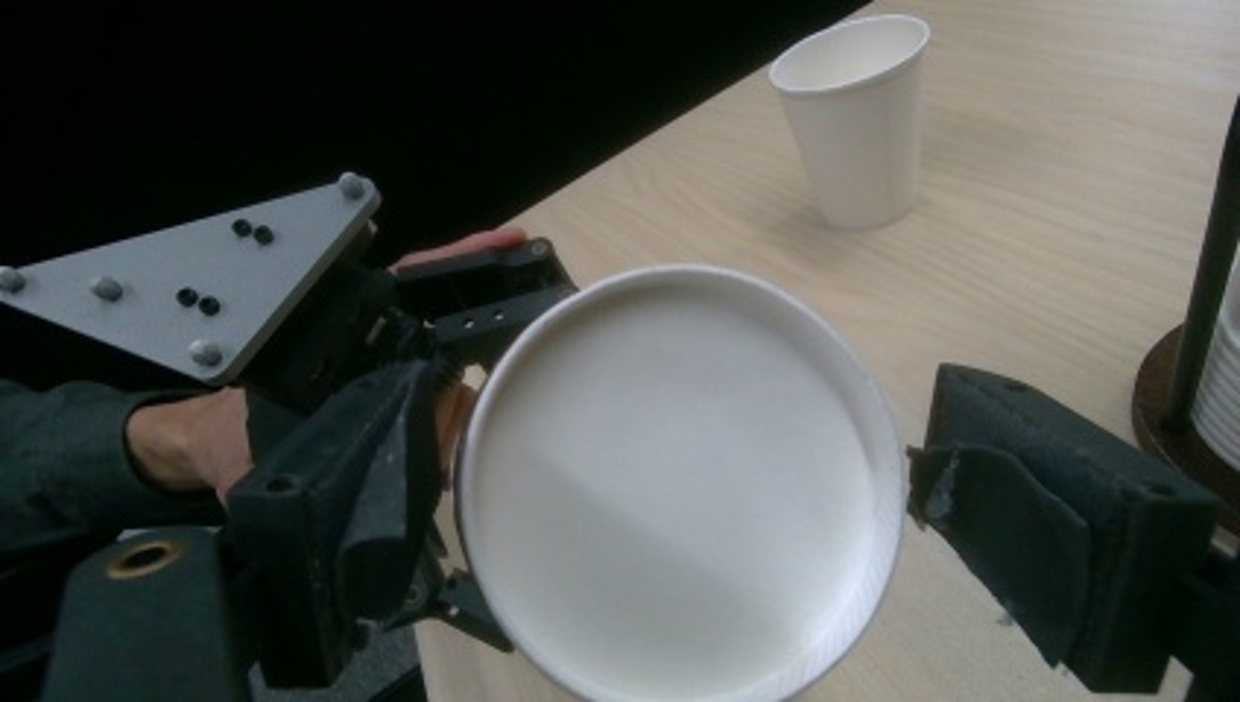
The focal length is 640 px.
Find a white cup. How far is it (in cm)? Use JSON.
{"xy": [823, 68], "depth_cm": 34.9}
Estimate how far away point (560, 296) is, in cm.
20.4
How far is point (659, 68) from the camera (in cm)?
61.1
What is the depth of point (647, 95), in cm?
61.9
